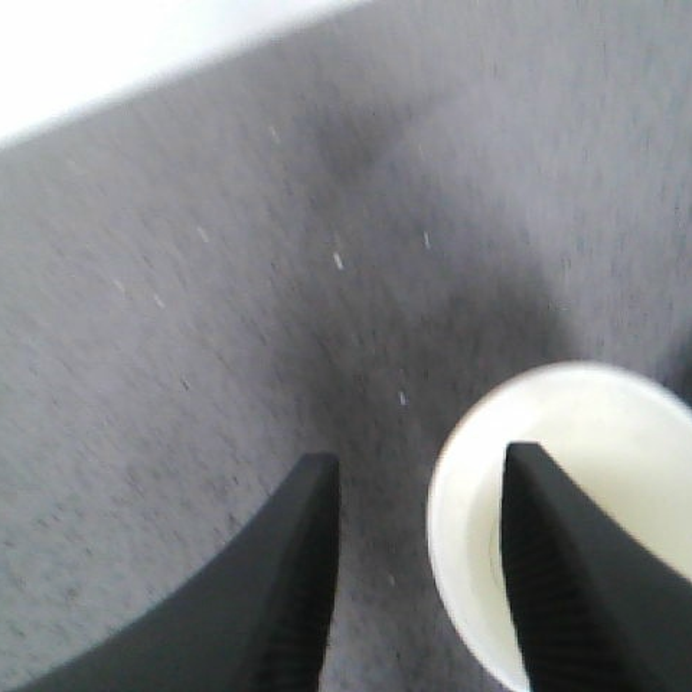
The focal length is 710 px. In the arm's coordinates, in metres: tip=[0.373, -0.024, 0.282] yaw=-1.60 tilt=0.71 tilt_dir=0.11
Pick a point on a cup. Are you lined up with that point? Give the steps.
Cup: at (629, 443)
Going straight down, the gripper lands at: (449, 520)
Error right in the picture: about 0.055 m
Error up in the picture: about 0.024 m
Picture right, in the arm's axes = (cos(yaw), sin(yaw)) = (cos(-1.60), sin(-1.60)) = (-0.029, -1.000)
Picture up, in the arm's axes = (-sin(yaw), cos(yaw)) = (1.000, -0.029)
Move = error right * picture right + error up * picture up = 0.055 * (-0.029, -1.000) + 0.024 * (1.000, -0.029) = (0.022, -0.056) m
Goal = tip + move = (0.373, -0.024) + (0.022, -0.056) = (0.395, -0.080) m
Length of the move = sqrt(0.022^2 + (-0.056)^2) = 0.060 m
Lined up (within 0.02 m)? 0.060 >= 0.02, so no
